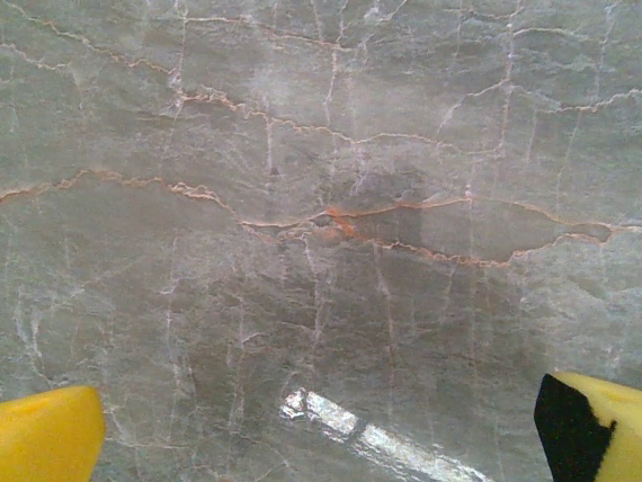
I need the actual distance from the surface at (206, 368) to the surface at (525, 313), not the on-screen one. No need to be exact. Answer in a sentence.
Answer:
The distance separating the surface at (206, 368) and the surface at (525, 313) is roughly 0.09 metres.
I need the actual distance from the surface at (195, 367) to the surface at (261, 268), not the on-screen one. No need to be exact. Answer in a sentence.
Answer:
The distance separating the surface at (195, 367) and the surface at (261, 268) is roughly 0.04 metres.
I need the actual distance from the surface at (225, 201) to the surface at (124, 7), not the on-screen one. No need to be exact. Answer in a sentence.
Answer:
The distance separating the surface at (225, 201) and the surface at (124, 7) is roughly 0.06 metres.
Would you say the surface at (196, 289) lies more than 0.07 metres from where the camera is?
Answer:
Yes
